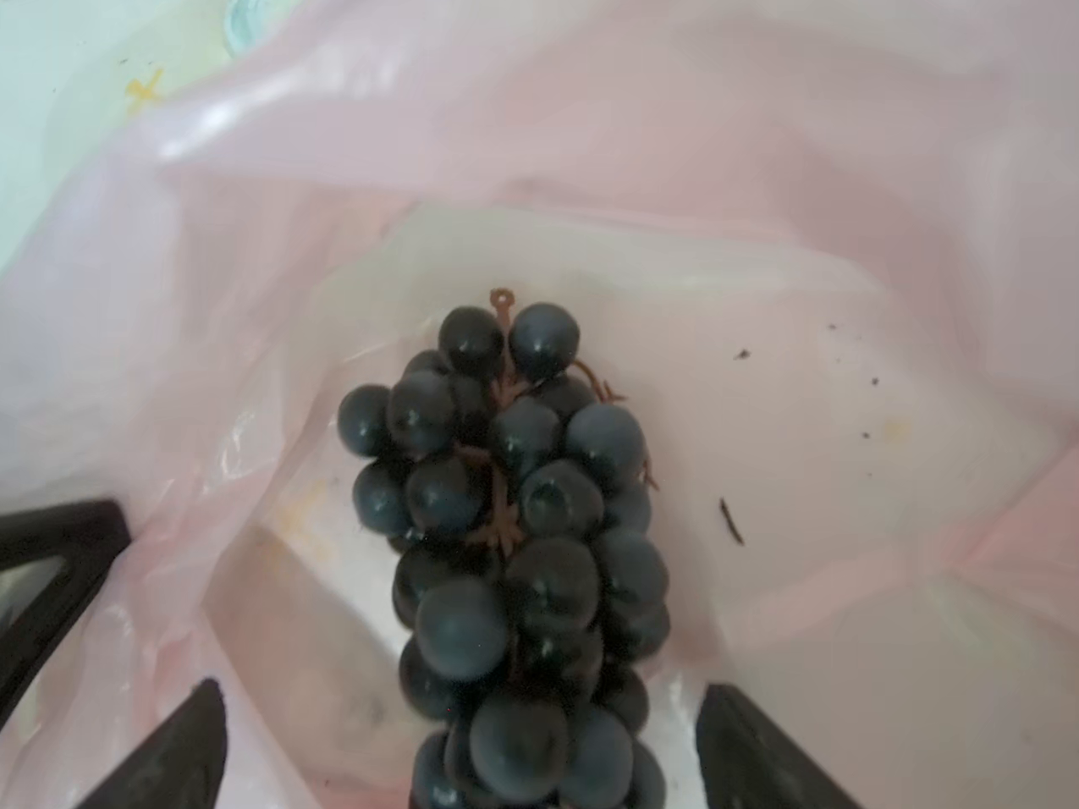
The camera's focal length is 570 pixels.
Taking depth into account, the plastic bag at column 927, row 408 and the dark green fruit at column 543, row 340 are 10.6 centimetres apart.
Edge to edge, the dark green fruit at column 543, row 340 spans 1.8 centimetres.
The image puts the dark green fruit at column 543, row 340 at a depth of 14.6 centimetres.
